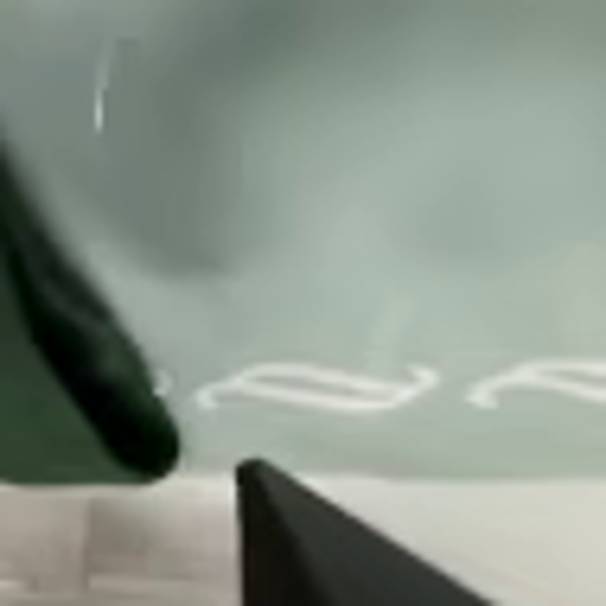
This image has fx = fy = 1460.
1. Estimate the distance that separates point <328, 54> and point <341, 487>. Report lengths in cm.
9.9
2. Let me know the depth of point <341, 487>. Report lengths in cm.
25.7
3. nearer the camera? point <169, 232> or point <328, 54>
point <328, 54>
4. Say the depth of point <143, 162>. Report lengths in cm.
20.0
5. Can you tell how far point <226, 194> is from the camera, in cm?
20.2
